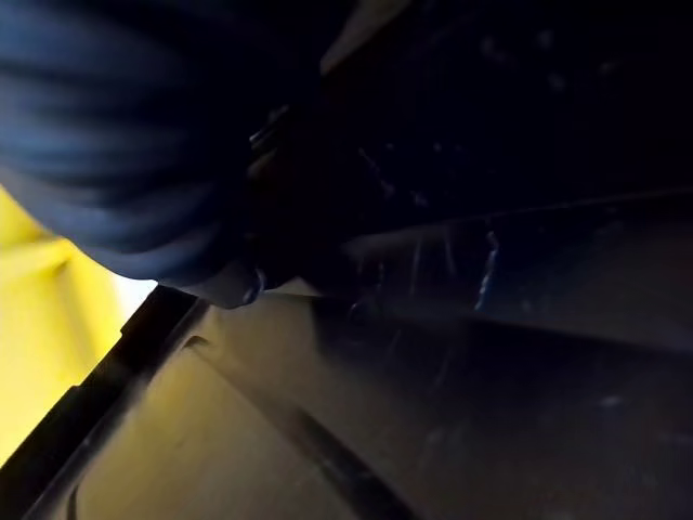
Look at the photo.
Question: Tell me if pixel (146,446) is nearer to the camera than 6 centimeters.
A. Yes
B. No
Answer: B.

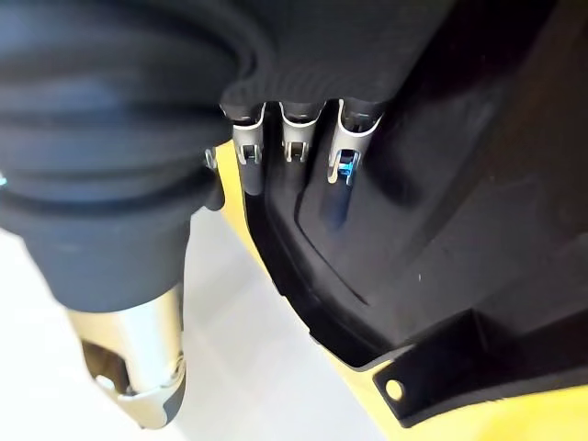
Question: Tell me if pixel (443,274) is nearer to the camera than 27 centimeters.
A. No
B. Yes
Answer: B.

